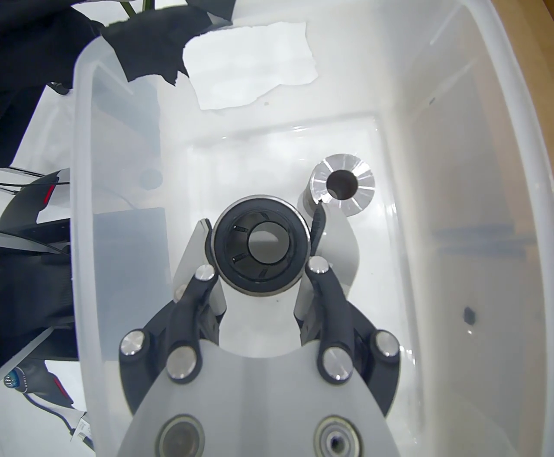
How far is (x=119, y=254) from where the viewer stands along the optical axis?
0.10m

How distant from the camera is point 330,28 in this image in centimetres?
9.7

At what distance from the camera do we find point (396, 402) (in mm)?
151

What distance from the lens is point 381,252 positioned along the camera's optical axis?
6.42 inches

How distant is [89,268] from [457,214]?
183mm

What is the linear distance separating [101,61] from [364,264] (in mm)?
208

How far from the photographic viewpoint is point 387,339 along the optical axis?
0.07 metres

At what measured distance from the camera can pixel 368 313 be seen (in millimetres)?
160

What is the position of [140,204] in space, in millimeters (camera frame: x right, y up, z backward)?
(-83, 9, -127)

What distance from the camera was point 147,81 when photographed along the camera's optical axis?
11.5 cm

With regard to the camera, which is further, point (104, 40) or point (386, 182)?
point (386, 182)

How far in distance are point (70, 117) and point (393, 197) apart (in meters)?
1.31

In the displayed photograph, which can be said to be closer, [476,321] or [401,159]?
[476,321]

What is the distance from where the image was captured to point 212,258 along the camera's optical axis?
0.335 feet

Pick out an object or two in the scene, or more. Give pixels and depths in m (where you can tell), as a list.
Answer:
- black ring-shaped bearing (225, 254)
- silver slotted sleeve (360, 195): 0.119 m
- clear plastic bin (117, 172)

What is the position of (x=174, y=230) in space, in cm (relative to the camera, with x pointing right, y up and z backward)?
(-8.4, -1.0, -17.8)

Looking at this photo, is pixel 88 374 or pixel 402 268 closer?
pixel 88 374

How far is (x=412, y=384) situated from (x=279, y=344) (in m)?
0.11
